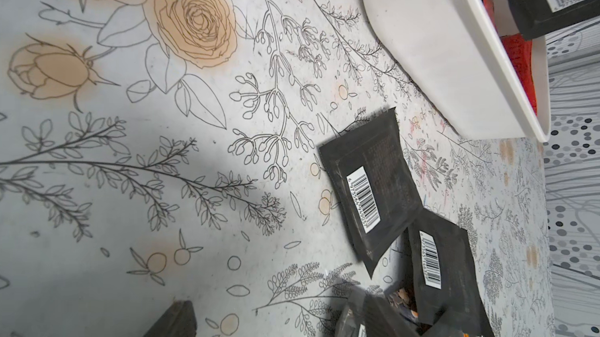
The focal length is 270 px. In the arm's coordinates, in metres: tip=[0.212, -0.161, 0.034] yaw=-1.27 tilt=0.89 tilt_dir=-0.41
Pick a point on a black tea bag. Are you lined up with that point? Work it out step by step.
Black tea bag: pixel (446, 288)
Where the gripper would land, going straight down: (236, 292)
Offset right in the picture ≈ 0.168 m
Offset up in the picture ≈ -0.023 m
Picture right, in the arm's axes = (cos(yaw), sin(yaw)) = (cos(-1.27), sin(-1.27)) = (0.296, -0.955)
Picture up, in the arm's axes = (-sin(yaw), cos(yaw)) = (0.955, 0.296)
Move = offset right × picture right + offset up × picture up = 0.168 × (0.296, -0.955) + (-0.023) × (0.955, 0.296) = (0.028, -0.167) m
Target = tip + move = (0.212, -0.161) + (0.028, -0.167) = (0.240, -0.328) m
Length of the move = √(0.028² + (-0.167)²) = 0.169 m
Lined up (within 0.02 m)? 0.169 ≥ 0.02, so no
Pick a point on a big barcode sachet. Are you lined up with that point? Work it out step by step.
Big barcode sachet: pixel (363, 160)
Where the gripper would land, going straight down: (236, 292)
Offset right in the picture ≈ 0.087 m
Offset up in the picture ≈ 0.061 m
Picture right, in the arm's axes = (cos(yaw), sin(yaw)) = (cos(-1.27), sin(-1.27)) = (0.296, -0.955)
Picture up, in the arm's axes = (-sin(yaw), cos(yaw)) = (0.955, 0.296)
Move = offset right × picture right + offset up × picture up = 0.087 × (0.296, -0.955) + 0.061 × (0.955, 0.296) = (0.084, -0.065) m
Target = tip + move = (0.212, -0.161) + (0.084, -0.065) = (0.296, -0.226) m
Length of the move = √(0.084² + (-0.065)²) = 0.106 m
Lined up (within 0.02 m)? 0.106 ≥ 0.02, so no
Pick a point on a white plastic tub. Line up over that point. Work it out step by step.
White plastic tub: pixel (427, 14)
Where the gripper would land, going straight down: (236, 292)
Offset right in the picture ≈ 0.103 m
Offset up in the picture ≈ 0.142 m
Picture right, in the arm's axes = (cos(yaw), sin(yaw)) = (cos(-1.27), sin(-1.27)) = (0.296, -0.955)
Picture up, in the arm's axes = (-sin(yaw), cos(yaw)) = (0.955, 0.296)
Move = offset right × picture right + offset up × picture up = 0.103 × (0.296, -0.955) + 0.142 × (0.955, 0.296) = (0.166, -0.056) m
Target = tip + move = (0.212, -0.161) + (0.166, -0.056) = (0.378, -0.217) m
Length of the move = √(0.166² + (-0.056)²) = 0.175 m
Already lined up (within 0.02 m)? 0.175 ≥ 0.02, so no
